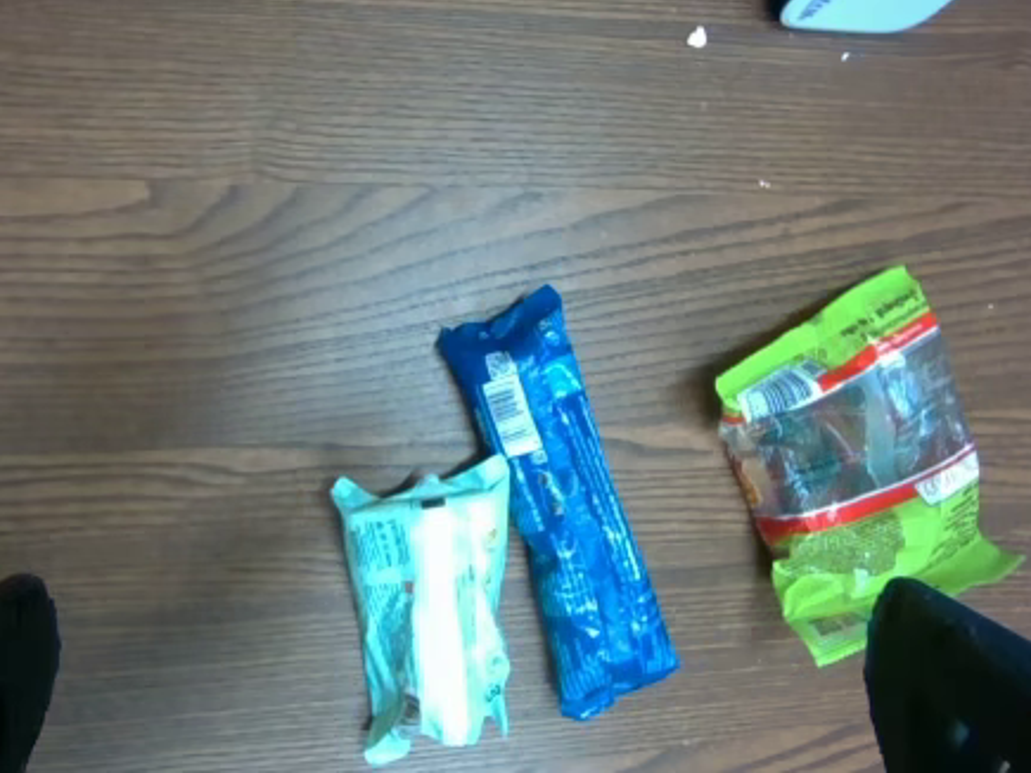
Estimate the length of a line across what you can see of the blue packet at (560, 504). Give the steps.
True span ~ 18.6 cm
Edge pixels: (497, 317), (624, 693)
Span in the image = sqrt((624 - 497)**2 + (693 - 317)**2) = 397 px
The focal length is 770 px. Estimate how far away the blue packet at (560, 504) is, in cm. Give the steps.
Depth = focal length * true span / span in the image = 770 * 18.6 / 397 = 36.1 cm
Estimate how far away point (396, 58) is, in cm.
37.7
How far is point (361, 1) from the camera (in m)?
0.38
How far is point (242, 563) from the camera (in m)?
0.35
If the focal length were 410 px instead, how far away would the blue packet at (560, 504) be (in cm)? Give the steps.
Depth = focal length * true span / span in the image = 410 * 18.6 / 397 = 19.2 cm
